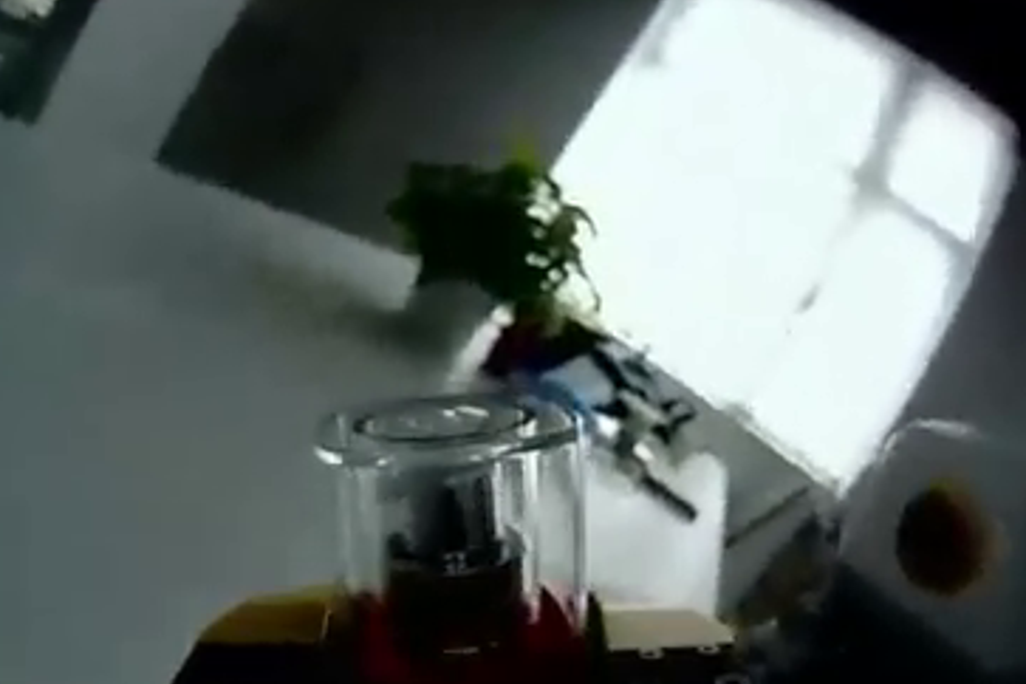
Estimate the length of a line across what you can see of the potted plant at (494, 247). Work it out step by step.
Physical size ≈ 27.3 cm
Edges: (418, 255), (581, 238)
Apparent size = sqrt((581 - 418)^2 + (255 - 238)^2) = 164 px
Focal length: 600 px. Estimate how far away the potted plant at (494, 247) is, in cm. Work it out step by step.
Depth = focal length * physical size / apparent size = 600 * 27.3 / 164 = 99.9 cm
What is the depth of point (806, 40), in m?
1.92
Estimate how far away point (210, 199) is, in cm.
104.3
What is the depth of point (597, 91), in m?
2.29
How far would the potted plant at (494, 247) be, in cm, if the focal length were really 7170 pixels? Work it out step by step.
Depth = focal length * physical size / apparent size = 7170 * 27.3 / 164 = 1193.5 cm
